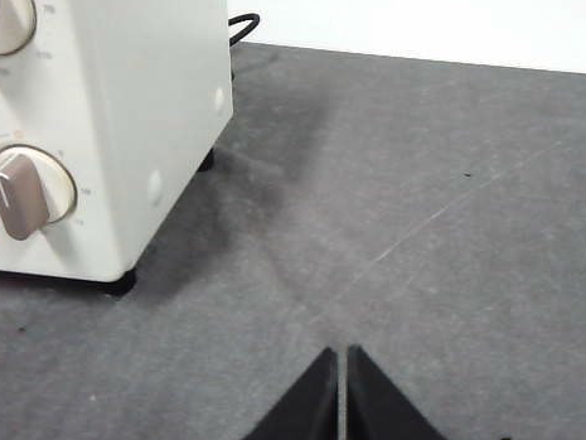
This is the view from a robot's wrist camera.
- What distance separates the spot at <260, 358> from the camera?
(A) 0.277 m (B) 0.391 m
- A
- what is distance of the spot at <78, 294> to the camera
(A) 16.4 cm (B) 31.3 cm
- B
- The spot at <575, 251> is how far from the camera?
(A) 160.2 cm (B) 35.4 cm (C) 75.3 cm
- B
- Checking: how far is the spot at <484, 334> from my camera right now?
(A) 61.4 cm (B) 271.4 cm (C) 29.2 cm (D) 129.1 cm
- C
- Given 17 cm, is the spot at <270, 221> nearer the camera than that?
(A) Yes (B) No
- B
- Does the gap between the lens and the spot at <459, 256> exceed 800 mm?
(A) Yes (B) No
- B
